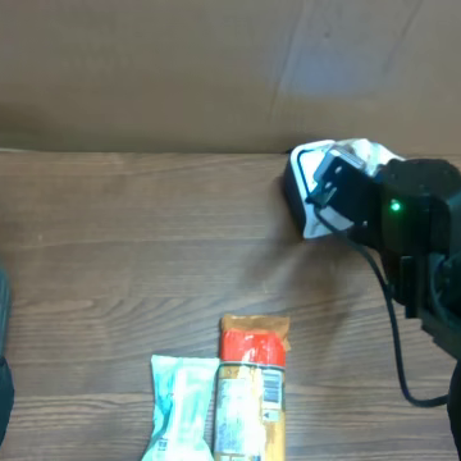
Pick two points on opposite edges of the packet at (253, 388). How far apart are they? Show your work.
True size ≈ 8.1 cm
Opposite edges: (218, 387), (283, 389)
Size in pixels = √((283 − 218)² + (389 − 387)²) = 65 px
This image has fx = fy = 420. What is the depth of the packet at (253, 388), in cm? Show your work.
Distance = focal length × true size ÷ size in pixels = 420 × 8.1 ÷ 65 = 52.3 cm
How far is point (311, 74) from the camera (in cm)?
58.1
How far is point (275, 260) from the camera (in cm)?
62.3
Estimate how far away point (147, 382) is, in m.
0.527
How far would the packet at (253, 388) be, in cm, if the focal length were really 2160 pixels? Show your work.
Distance = focal length × true size ÷ size in pixels = 2160 × 8.1 ÷ 65 = 269.2 cm
